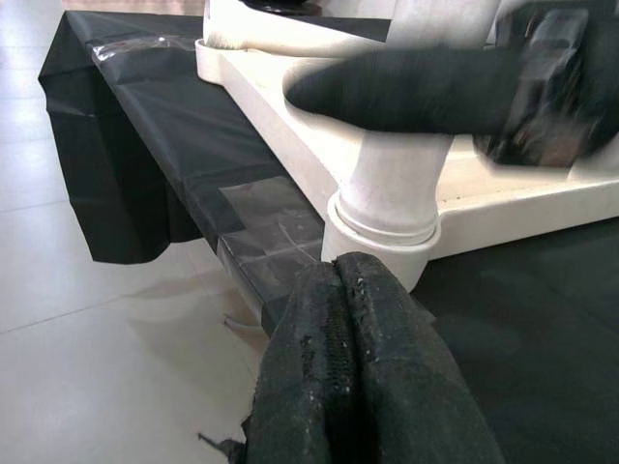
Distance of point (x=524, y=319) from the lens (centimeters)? 19.3 centimeters
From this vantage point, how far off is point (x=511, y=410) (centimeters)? 15.2 centimeters
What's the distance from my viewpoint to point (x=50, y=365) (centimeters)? 77.2 centimeters
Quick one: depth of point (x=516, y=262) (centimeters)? 22.3 centimeters
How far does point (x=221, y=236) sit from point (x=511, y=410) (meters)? 0.145 meters
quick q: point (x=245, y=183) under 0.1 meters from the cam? No
